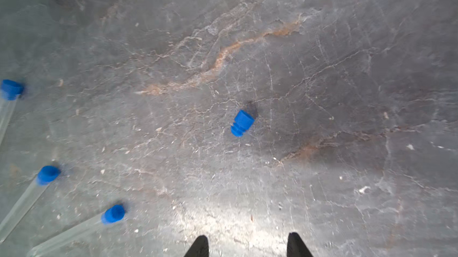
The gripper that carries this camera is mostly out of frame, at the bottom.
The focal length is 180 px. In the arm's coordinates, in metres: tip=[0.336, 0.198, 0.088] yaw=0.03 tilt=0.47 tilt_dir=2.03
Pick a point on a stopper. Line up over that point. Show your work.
Stopper: at (241, 123)
Where the gripper would land: (264, 200)
Offset right in the picture ≈ -0.019 m
Offset up in the picture ≈ 0.068 m
Picture right, in the arm's axes = (cos(yaw), sin(yaw)) = (cos(0.03), sin(0.03)) = (1.000, 0.030)
Picture up, in the arm's axes = (-sin(yaw), cos(yaw)) = (-0.030, 1.000)
Move = offset right × picture right + offset up × picture up = -0.019 × (1.000, 0.030) + 0.068 × (-0.030, 1.000) = (-0.021, 0.067) m
Target = tip + move = (0.336, 0.198) + (-0.021, 0.067) = (0.315, 0.265) m
Length of the move = √((-0.021)² + 0.067²) = 0.070 m
Lined up before moving (within 0.02 m)? 0.070 ≥ 0.02, so no
